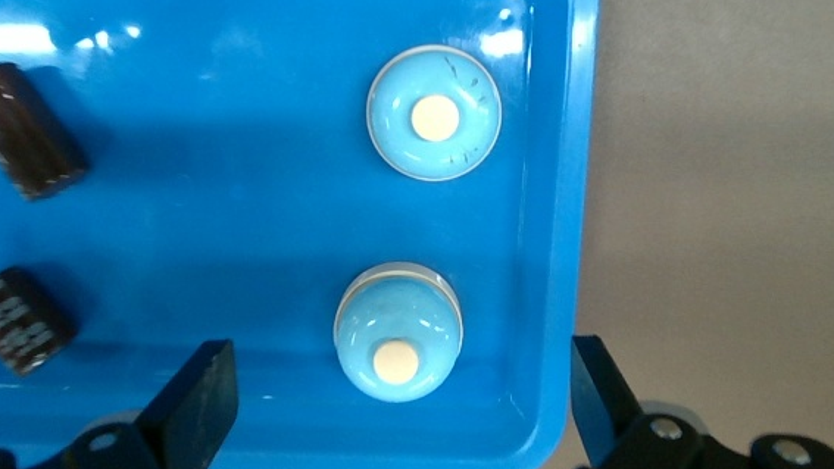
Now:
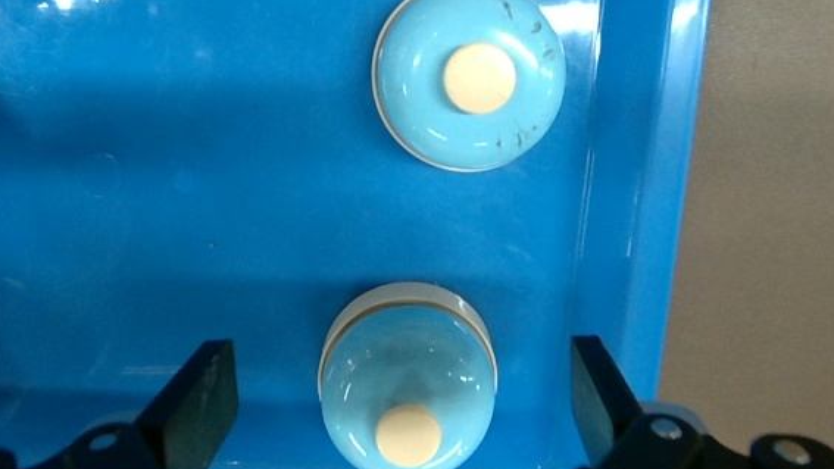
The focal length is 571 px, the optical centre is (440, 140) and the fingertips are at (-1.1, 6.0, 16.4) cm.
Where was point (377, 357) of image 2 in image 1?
[375, 313]
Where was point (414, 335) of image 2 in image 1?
[401, 297]
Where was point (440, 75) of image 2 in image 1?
[409, 116]
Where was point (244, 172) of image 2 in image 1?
[280, 184]
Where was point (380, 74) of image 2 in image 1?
[372, 115]
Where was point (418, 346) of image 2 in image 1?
[404, 304]
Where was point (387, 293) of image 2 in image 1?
[383, 269]
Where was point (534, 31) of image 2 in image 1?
[473, 84]
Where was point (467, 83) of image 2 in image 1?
[427, 121]
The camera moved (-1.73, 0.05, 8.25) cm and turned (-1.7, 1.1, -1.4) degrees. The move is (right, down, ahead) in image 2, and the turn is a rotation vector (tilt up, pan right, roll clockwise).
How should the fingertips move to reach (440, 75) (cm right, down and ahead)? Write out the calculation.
Match in image 1: (409, 116)
Lens distortion: small
Corrected for the turn = (409, 116) rotated by (1.7, -1.1, 1.4) degrees = (399, 98)
Parallax in x = 399 - 440 = -41 px
Pixels from centre = 399 - 440 = -41 px
Depth = (focal length * move right - pixels from centre * move ahead) / parallax = (571 * (-1.73) - (-41) * 8.25) / (-41) = (-987.83 - (-338.25)) / (-41) = -649.58 / (-41) = 15.8 cm
Right of the camera = (x - centre x) * depth / focal length = (440 - 440) * 15.8 / 571 = 0.0 cm
Down from the camera = (y - centre y) * depth / focal length = (75 - 140) * 15.8 / 571 = -1.8 cm
Offset = (right, down, depth) - fingertips = (0.0, -1.8, 15.8) - (-1.1, 6.0, 16.4) = (1.1, -7.8, -0.6) cm
Between the fingers? no
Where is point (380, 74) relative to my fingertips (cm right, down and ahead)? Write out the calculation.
Match in image 1: (372, 115)
Lens distortion: small
Corrected for the turn = (372, 115) rotated by (1.7, -1.1, 1.4) degrees = (362, 96)
Parallax in y = 96 - 74 = 22 px
Pixels from centre = 96 - 140 = -44 px
Depth = (focal length * move down - pixels from centre * move ahead) / parallax = (571 * 0.05 - (-44) * 8.25) / 22 = (28.55 - (-363)) / 22 = 391.55 / 22 = 17.8 cm
Right of the camera = (x - centre x) * depth / focal length = (380 - 440) * 17.8 / 571 = -1.9 cm
Down from the camera = (y - centre y) * depth / focal length = (74 - 140) * 17.8 / 571 = -2.1 cm
Offset = (right, down, depth) - fingertips = (-1.9, -2.1, 17.8) - (-1.1, 6.0, 16.4) = (-0.8, -8.1, 1.4) cm
Between the fingers? no
